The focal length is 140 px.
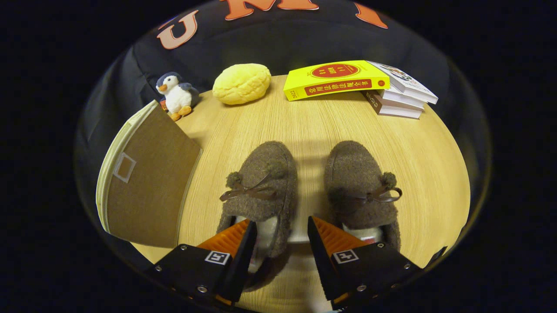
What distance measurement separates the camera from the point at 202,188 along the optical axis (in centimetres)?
23.7

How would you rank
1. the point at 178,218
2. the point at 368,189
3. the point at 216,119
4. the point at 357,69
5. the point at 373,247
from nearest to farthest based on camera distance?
1. the point at 373,247
2. the point at 368,189
3. the point at 178,218
4. the point at 357,69
5. the point at 216,119

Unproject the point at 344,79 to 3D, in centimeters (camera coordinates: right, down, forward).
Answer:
(13.5, -20.9, 24.4)

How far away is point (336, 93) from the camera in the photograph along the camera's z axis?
326 millimetres

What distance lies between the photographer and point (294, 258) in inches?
5.90

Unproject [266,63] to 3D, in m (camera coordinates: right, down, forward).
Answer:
(-0.068, -0.467, 0.452)

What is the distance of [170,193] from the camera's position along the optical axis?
0.190 m

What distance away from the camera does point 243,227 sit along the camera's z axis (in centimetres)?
11.9

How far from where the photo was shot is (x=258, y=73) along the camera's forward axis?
28.6 cm

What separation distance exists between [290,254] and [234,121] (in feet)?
1.105

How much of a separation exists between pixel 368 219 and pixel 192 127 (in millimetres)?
481

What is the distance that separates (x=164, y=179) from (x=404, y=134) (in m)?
0.482

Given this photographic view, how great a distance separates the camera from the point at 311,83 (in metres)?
0.276

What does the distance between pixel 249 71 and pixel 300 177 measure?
1.019 feet

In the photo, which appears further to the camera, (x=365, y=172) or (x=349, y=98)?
(x=349, y=98)

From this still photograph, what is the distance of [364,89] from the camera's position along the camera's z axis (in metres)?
0.249

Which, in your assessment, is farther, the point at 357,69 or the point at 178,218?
the point at 357,69

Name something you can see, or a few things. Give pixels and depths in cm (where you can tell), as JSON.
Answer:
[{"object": "yellow bun-shaped cushion", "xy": [242, 83], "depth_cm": 28.9}, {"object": "brown storage box", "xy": [145, 191]}, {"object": "toy penguin", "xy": [176, 94], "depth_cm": 34.3}, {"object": "table", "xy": [413, 148]}]
